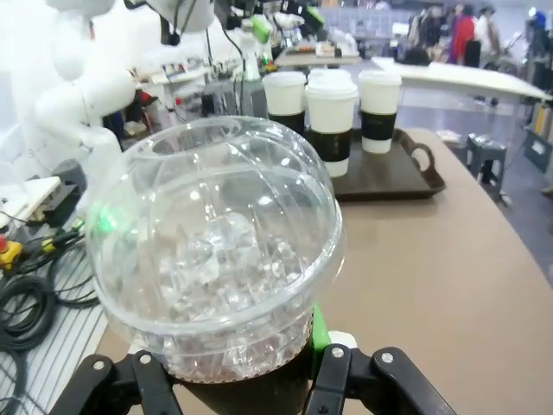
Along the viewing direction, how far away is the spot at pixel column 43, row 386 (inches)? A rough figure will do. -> 15 in.
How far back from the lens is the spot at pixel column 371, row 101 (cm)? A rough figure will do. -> 57 cm.
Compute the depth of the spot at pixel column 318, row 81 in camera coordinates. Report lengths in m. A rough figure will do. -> 0.50 m.
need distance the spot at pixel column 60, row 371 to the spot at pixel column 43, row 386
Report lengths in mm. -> 47 mm.
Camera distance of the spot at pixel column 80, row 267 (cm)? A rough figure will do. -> 64 cm.
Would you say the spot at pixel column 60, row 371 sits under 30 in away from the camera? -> Yes.
